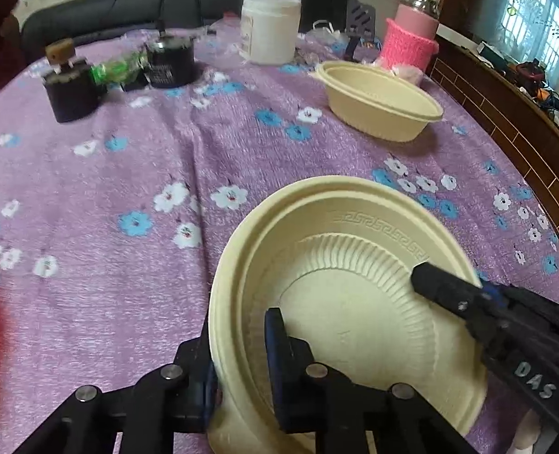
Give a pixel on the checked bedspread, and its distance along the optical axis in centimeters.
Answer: I can't tell, because I don't see any checked bedspread.
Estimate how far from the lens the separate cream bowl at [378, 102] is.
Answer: roughly 22.3 cm
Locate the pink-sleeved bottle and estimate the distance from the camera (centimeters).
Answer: [415, 28], 30.4 cm
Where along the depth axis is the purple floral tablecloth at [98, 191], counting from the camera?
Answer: roughly 17.9 cm
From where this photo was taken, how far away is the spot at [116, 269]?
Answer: roughly 14.8 cm
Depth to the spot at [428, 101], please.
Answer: roughly 27.8 cm
